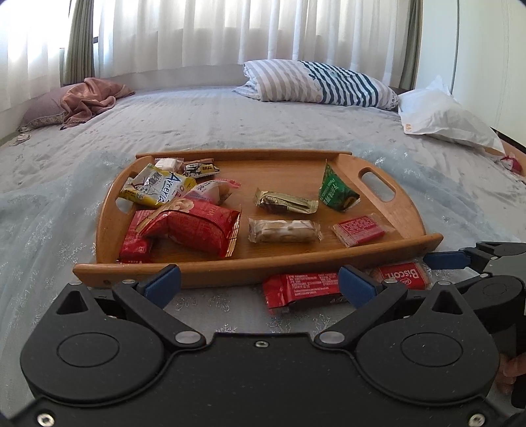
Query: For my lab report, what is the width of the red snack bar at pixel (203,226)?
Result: 4.3 centimetres.
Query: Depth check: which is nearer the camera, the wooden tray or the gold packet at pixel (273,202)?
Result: The gold packet.
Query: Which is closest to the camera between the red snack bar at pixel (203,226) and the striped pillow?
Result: The red snack bar.
